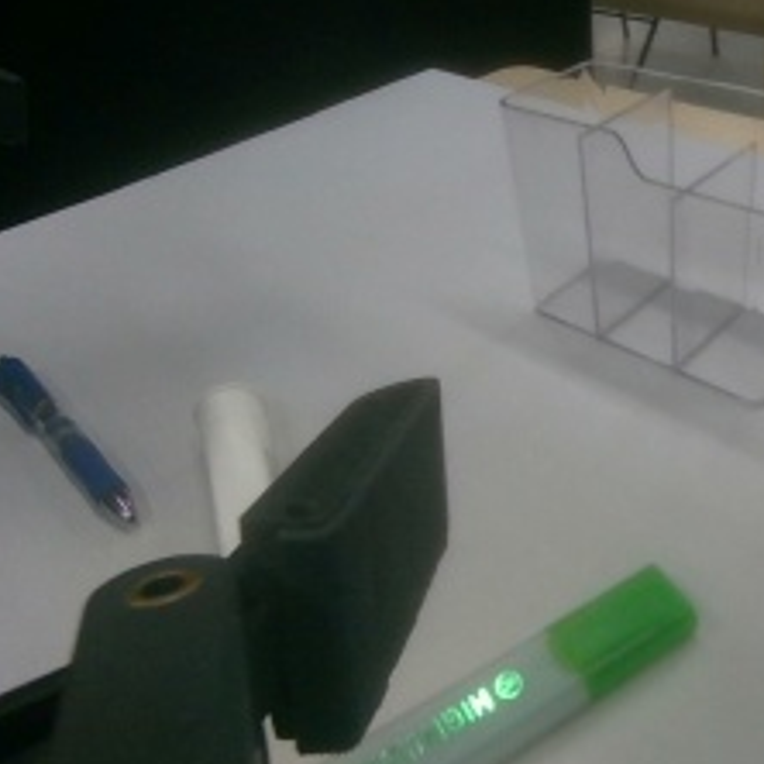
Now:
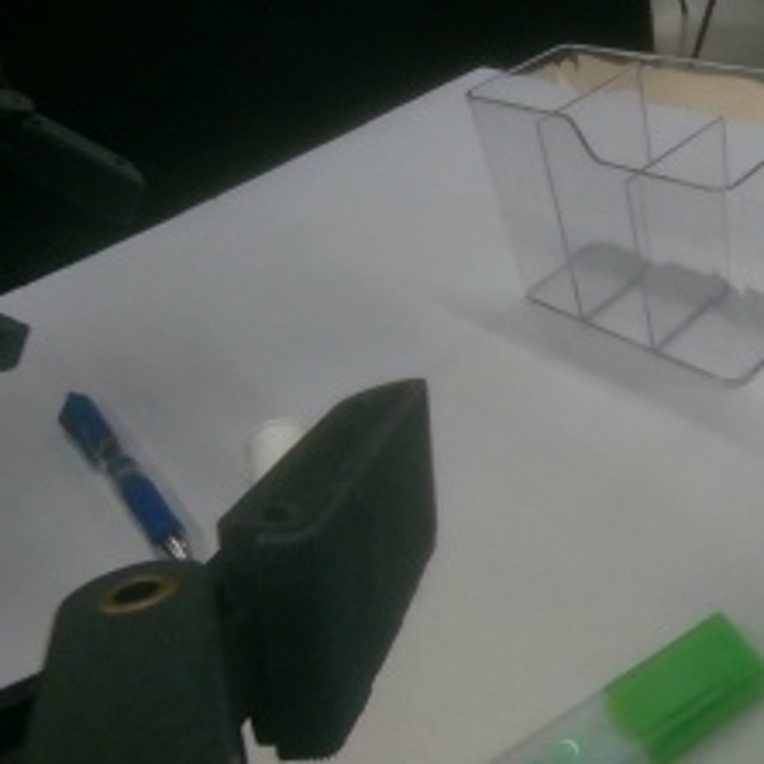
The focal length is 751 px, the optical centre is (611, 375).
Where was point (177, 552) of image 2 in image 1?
[123, 510]
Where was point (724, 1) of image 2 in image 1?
[665, 28]
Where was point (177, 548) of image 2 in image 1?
[122, 507]
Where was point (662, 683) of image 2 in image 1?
[600, 623]
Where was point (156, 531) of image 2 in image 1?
[98, 490]
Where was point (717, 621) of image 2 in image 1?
[651, 570]
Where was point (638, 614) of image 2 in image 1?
[577, 569]
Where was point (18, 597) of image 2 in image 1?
out of view
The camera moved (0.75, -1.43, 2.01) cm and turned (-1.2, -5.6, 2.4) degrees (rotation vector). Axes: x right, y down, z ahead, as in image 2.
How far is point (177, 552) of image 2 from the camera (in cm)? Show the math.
In image 1: (123, 510)
Lens distortion: small
With the camera's turn undone = (123, 510) rotated by (1.2, 5.6, -2.4) degrees = (228, 504)
Disparity in x = 228 - 177 = 51 px
Pixels from centre = 228 - 611 = -383 px
Depth = (focal length * move right - pixels from centre * move ahead) / disparity = (751 * 0.75 - (-383) * 2.01) / 51 = (563.25 - (-769.83)) / 51 = 1333.08 / 51 = 26.1 cm
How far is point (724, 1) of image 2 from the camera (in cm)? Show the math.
In image 1: (665, 28)
Lens distortion: small
With the camera's turn undone = (665, 28) rotated by (1.2, 5.6, -2.4) degrees = (725, 1)
Disparity in x = 725 - 724 = 1 px, too small to triangulate
Estimated depth: about 278.4 cm
